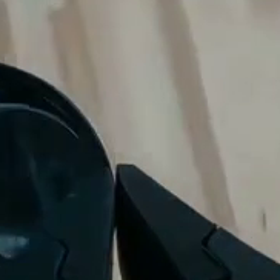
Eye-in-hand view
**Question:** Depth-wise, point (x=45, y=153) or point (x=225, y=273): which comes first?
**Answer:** Point (x=225, y=273)

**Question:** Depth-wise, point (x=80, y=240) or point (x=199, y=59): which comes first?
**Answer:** Point (x=80, y=240)

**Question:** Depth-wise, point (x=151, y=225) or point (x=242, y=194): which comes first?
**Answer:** Point (x=151, y=225)

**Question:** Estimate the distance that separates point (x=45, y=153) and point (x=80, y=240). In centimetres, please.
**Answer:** About 4.8 cm

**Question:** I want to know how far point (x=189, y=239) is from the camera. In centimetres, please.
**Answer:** About 7.3 cm

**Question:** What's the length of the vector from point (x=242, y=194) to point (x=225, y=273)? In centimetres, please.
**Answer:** About 29.4 cm

